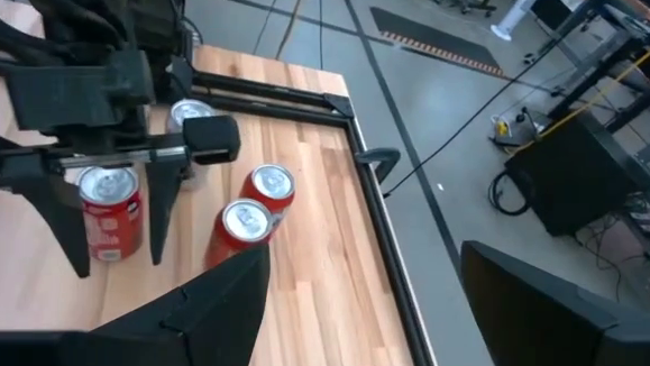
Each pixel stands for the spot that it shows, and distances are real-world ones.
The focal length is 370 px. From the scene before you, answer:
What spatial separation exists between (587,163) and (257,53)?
204.9cm

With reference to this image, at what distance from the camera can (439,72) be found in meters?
3.108

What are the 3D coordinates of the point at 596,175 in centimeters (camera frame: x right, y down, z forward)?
(155.1, -4.2, 201.5)

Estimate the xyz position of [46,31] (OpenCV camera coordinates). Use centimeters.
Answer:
(-19.3, -10.4, 25.8)

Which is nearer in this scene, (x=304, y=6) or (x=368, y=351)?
(x=368, y=351)

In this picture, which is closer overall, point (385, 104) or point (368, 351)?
point (368, 351)

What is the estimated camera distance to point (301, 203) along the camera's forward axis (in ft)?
1.971

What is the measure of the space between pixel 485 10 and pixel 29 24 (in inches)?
201.88

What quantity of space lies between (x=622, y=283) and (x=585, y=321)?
115.57 inches

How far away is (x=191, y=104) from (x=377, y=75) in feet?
7.747

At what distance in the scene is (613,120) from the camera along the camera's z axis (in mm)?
2628

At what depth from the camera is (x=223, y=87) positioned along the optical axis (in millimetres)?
684

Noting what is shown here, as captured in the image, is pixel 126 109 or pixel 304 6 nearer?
pixel 126 109

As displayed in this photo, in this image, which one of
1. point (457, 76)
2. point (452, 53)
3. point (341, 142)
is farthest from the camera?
point (452, 53)

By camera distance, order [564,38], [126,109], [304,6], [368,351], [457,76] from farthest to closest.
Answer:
[564,38] → [457,76] → [304,6] → [368,351] → [126,109]

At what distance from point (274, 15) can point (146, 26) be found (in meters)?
2.322

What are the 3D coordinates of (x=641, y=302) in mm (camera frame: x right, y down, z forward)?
(1993, 751, 2191)

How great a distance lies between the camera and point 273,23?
8.332ft

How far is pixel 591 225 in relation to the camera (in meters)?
2.365

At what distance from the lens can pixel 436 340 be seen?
150.9cm

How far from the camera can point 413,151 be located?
89.62 inches

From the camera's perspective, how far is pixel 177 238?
19.14 inches

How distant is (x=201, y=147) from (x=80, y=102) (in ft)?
0.253
